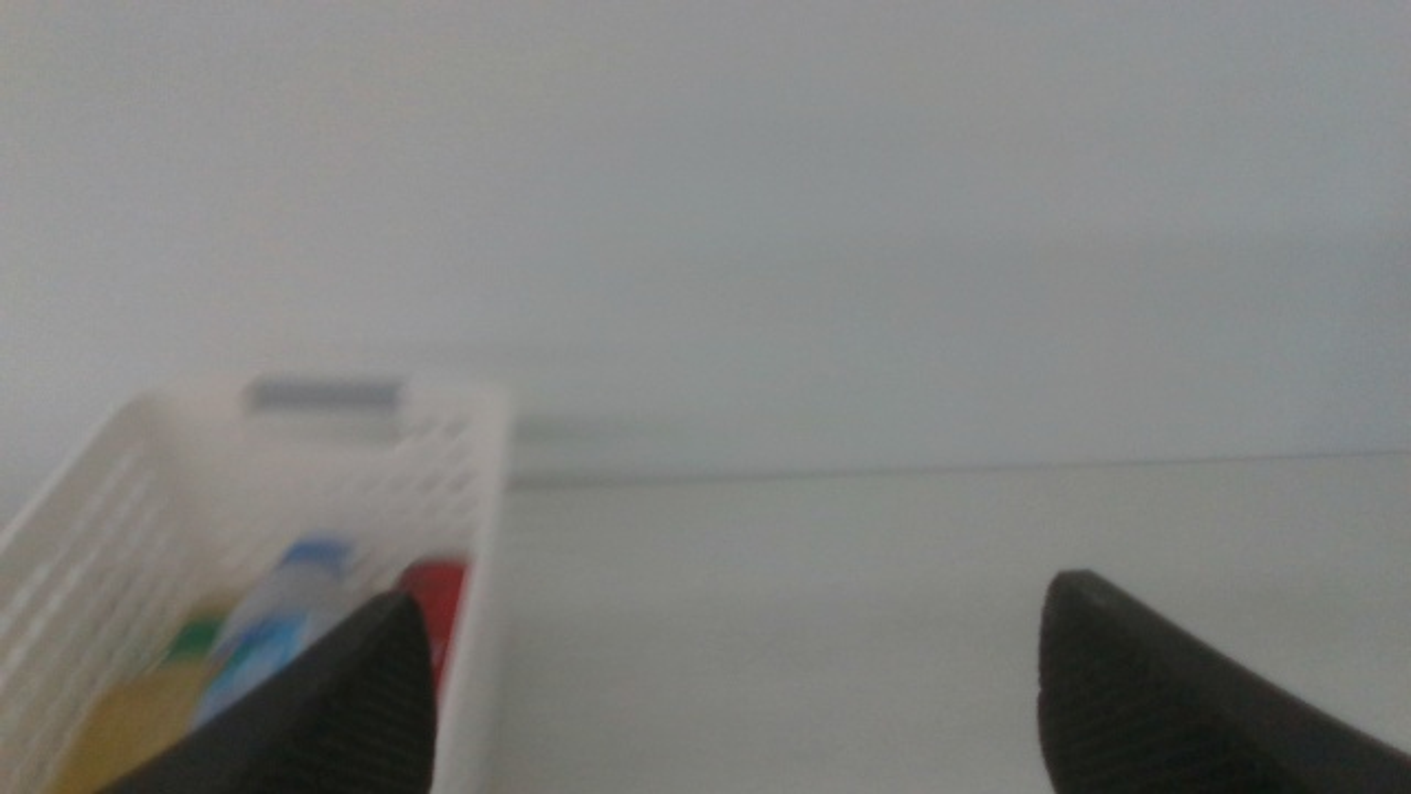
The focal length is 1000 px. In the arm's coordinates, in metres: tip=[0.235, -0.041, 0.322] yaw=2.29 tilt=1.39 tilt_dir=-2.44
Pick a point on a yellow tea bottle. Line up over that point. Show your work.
Yellow tea bottle: at (131, 715)
Where the gripper would land: below the image
Offset right in the image ~ -0.243 m
Offset up in the image ~ 0.225 m
Image right, in the arm's axes = (cos(yaw), sin(yaw)) = (cos(2.29), sin(2.29)) = (-0.659, 0.752)
Image up, in the arm's axes = (-sin(yaw), cos(yaw)) = (-0.752, -0.659)
Move = offset right * image right + offset up * image up = -0.243 * (-0.659, 0.752) + 0.225 * (-0.752, -0.659) = (-0.009, -0.331) m
Goal = tip + move = (0.235, -0.041) + (-0.009, -0.331) = (0.226, -0.372) m
Distance to move = sqrt((-0.009)**2 + (-0.331)**2) = 0.331 m
Lined up already (within 0.02 m)? 0.331 >= 0.02, so no
